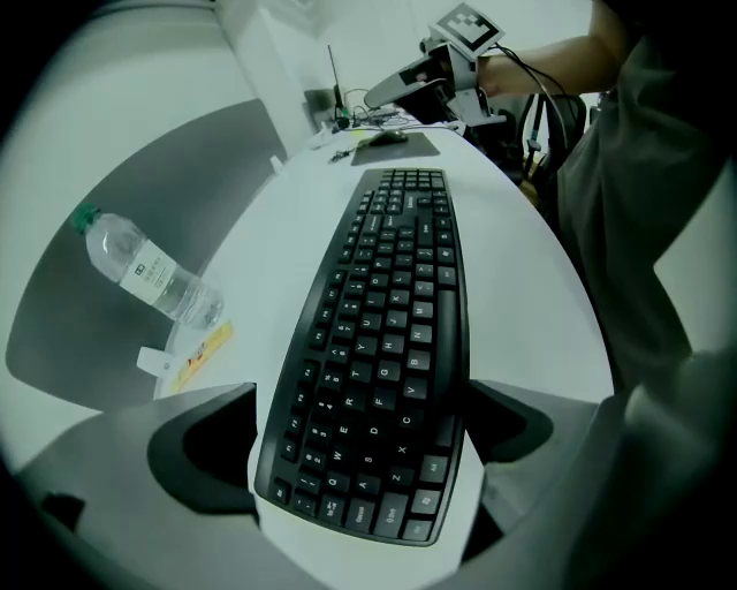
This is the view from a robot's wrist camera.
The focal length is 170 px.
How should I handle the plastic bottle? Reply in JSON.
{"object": "plastic bottle", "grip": "around the middle of the body", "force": "gentle, to avoid crushing it", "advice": "keep it steady while lifting"}

Depth reading at point 483,375 in cm? Just the number.
11.8

Where along the depth axis is point 443,311, counting from the camera in cm? Just the number.
11.6

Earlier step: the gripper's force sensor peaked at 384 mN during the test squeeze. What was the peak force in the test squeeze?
384 mN

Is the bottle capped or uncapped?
Capped

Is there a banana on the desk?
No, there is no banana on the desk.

Which is the closer of the two, the keyboard at 380,323 or point 352,189?
keyboard at 380,323

